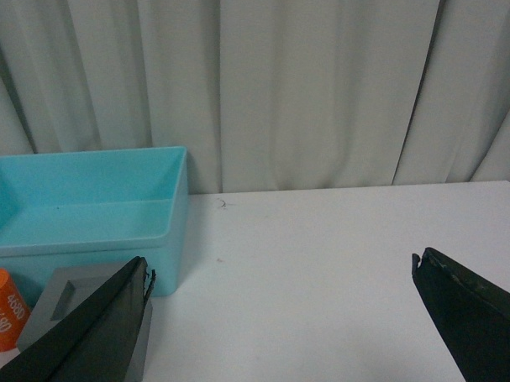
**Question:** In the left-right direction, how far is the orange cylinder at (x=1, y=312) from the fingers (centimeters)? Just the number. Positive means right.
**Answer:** -25.2

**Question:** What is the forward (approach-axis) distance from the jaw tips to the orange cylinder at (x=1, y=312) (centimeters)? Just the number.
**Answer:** 14.9

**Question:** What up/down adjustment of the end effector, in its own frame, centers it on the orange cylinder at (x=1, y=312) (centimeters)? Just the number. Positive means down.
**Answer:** 21.1

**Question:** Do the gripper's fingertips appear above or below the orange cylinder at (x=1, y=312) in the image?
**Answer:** above

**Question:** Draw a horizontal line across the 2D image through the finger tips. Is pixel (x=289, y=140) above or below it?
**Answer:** above

